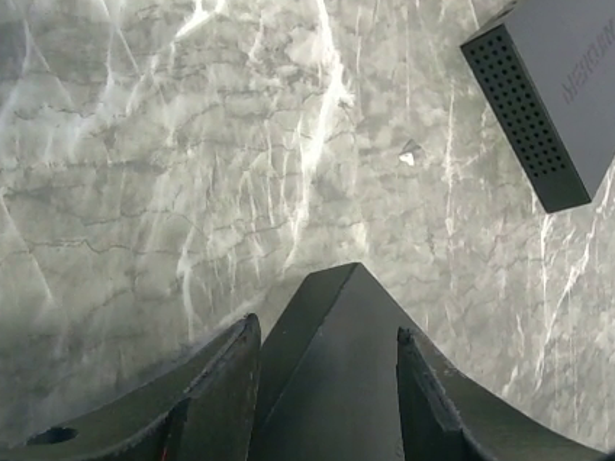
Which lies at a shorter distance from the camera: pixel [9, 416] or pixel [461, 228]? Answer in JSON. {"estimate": "pixel [9, 416]"}
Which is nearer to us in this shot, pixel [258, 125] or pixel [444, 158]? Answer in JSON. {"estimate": "pixel [258, 125]"}
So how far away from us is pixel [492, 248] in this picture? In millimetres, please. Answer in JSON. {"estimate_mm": 258}
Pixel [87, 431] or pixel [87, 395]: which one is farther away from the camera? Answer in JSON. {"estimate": "pixel [87, 395]"}
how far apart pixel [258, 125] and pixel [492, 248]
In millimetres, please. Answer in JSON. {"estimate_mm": 129}
